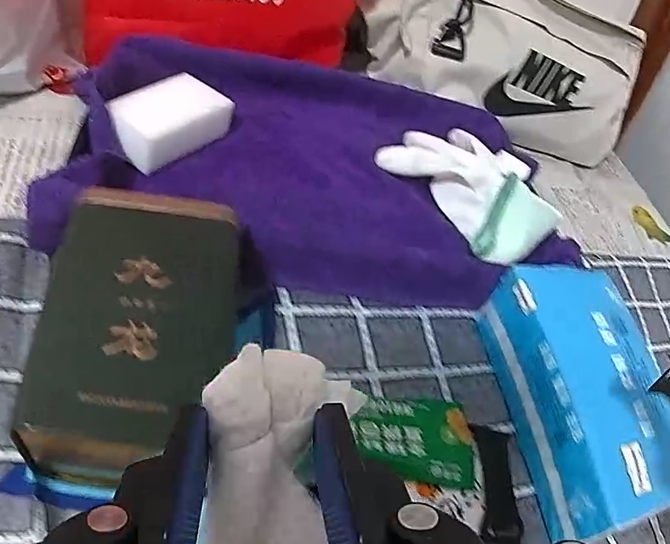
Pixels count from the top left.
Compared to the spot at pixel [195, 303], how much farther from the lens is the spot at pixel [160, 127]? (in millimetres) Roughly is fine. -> About 106 mm.
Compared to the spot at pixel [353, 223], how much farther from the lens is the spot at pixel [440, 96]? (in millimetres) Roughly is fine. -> About 109 mm.
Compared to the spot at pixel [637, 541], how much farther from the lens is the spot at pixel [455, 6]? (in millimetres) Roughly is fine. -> About 176 mm.
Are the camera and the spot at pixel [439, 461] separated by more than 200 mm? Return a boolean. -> True
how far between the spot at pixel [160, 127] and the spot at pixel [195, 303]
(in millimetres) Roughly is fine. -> About 157 mm.
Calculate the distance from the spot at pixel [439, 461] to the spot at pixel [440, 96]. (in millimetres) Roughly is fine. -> About 327 mm.
